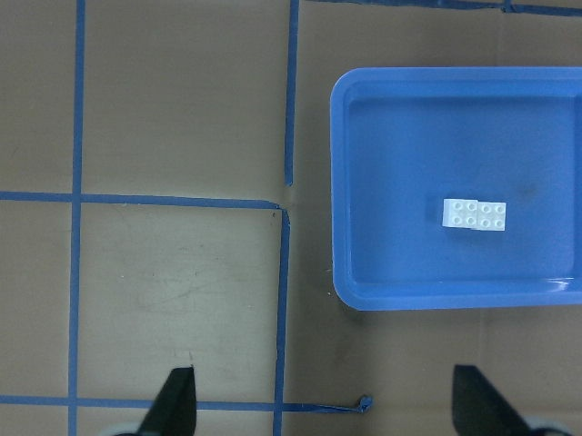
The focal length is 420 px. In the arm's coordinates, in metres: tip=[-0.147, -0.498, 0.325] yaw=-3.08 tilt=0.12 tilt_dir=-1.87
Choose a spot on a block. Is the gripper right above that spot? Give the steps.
Block: at (459, 213)
Where the gripper would land: (294, 268)
Error right in the picture ≈ 0.186 m
Error up in the picture ≈ 0.062 m
Picture right, in the arm's axes = (cos(yaw), sin(yaw)) = (cos(-3.08), sin(-3.08)) = (-0.998, -0.062)
Picture up, in the arm's axes = (-sin(yaw), cos(yaw)) = (0.062, -0.998)
Move = error right * picture right + error up * picture up = 0.186 * (-0.998, -0.062) + 0.062 * (0.062, -0.998) = (-0.182, -0.073) m
Goal = tip + move = (-0.147, -0.498) + (-0.182, -0.073) = (-0.329, -0.571) m
Length of the move = sqrt((-0.182)^2 + (-0.073)^2) = 0.196 m
Lined up (within 0.02 m)? 0.196 >= 0.02, so no
